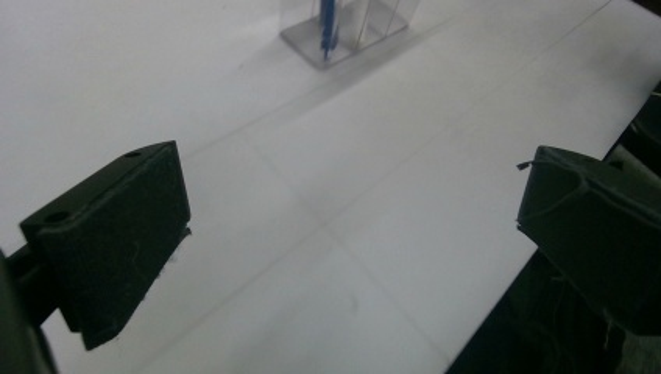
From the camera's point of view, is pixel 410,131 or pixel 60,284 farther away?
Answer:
pixel 410,131
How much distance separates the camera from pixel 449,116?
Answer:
287 mm
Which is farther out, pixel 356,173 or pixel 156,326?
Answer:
pixel 356,173
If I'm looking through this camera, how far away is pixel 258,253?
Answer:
199 mm
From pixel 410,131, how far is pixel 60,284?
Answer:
247 mm
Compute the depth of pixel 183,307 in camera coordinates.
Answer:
177 mm
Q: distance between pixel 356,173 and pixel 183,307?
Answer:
136 mm
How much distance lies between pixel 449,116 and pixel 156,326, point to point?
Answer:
258 mm
